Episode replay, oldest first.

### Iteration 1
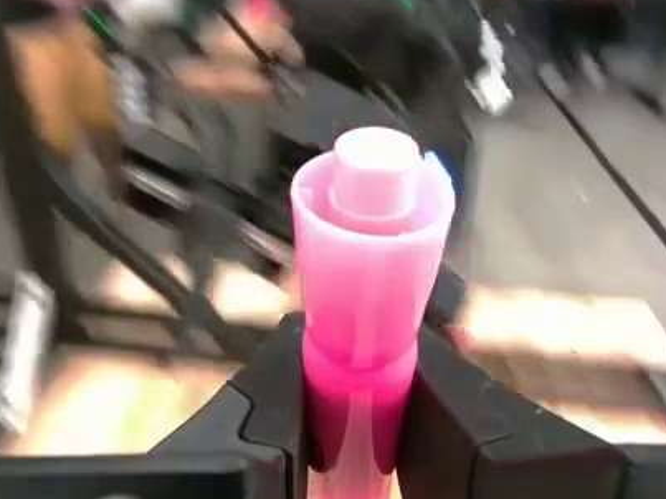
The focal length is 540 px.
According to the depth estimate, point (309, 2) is 25.3 cm from the camera.
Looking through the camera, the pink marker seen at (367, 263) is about 6.5 cm away.
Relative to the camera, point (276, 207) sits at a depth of 27.3 cm.
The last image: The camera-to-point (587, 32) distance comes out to 379.0 cm.

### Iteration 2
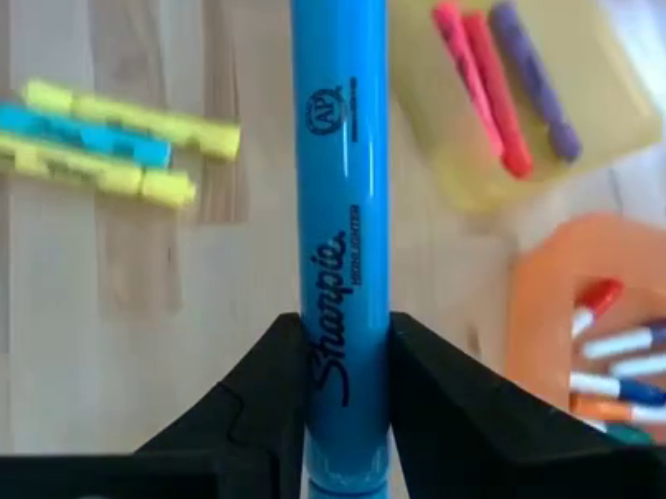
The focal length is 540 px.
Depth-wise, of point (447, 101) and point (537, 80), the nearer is point (447, 101).
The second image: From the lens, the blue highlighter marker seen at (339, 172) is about 9.3 cm away.
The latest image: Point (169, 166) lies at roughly 30.7 cm from the camera.
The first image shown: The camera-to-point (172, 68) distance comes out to 158.0 cm.
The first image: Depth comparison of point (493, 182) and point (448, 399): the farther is point (493, 182).
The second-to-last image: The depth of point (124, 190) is 27.2 cm.
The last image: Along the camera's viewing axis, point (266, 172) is 32.9 cm out.
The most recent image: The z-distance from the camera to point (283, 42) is 35.7 cm.
